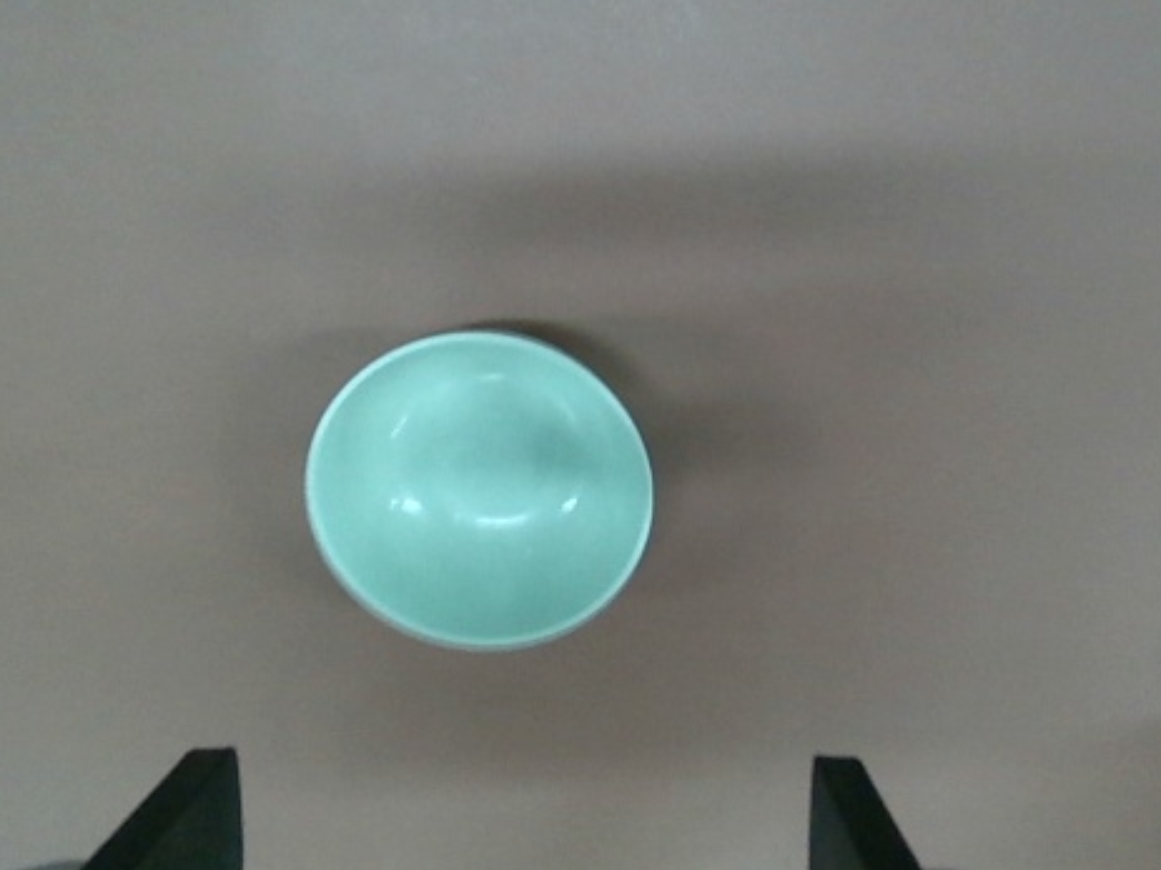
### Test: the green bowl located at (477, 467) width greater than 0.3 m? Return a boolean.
False

